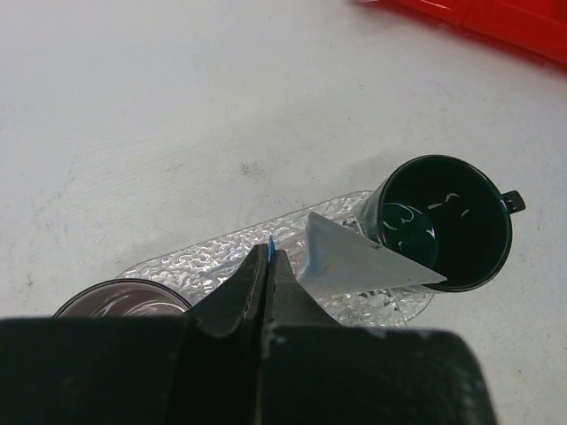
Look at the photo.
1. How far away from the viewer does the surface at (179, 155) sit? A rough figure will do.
about 0.30 metres
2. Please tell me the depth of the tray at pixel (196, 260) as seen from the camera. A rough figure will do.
about 0.28 metres
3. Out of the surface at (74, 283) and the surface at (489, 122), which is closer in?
the surface at (74, 283)
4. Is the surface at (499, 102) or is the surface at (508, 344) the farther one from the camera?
the surface at (499, 102)
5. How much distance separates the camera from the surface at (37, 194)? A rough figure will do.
about 0.28 metres
